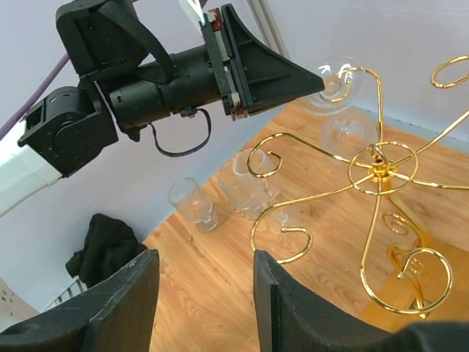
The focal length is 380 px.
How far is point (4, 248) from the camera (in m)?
0.800
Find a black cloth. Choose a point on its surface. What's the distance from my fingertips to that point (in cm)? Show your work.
Where the fingertips would meet: at (204, 258), depth ≈ 14.9 cm
Black cloth: at (113, 246), depth ≈ 86.3 cm
Forward = object depth - fingertip depth = 86.3 - 14.9 = 71.4 cm
Right of the fingertips ≈ -23.8 cm
Down from the fingertips ≈ 6.7 cm
Straight-line distance = sqrt(forward^2 + right^2 + down^2) = sqrt(71.4^2 + (-23.8)^2 + 6.7^2) = 75.6 cm
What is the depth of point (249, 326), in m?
0.649
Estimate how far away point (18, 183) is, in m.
0.375
